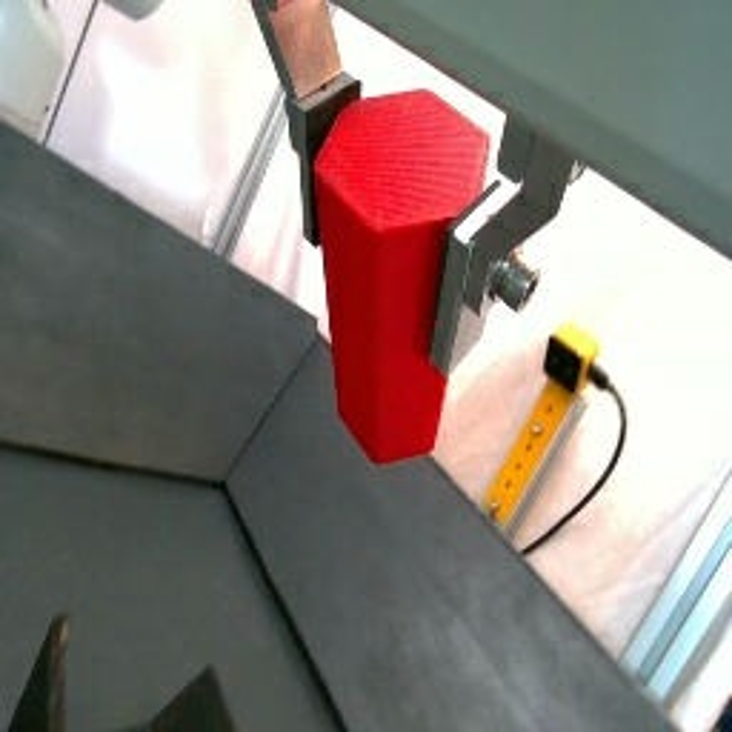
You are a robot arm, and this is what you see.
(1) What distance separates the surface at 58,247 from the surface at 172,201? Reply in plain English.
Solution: About 645 mm, straight-line.
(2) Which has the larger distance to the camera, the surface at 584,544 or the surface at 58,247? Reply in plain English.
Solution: The surface at 584,544 is further away.
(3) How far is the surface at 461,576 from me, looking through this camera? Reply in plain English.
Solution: That's 421 mm.
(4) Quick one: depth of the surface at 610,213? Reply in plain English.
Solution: About 552 mm.
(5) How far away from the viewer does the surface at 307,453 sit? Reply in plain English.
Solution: The depth is 524 mm.
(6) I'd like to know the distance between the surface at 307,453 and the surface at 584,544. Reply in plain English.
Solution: It comes to 317 mm.
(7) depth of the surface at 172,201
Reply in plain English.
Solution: Depth: 1001 mm.
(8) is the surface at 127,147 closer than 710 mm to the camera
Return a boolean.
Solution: false
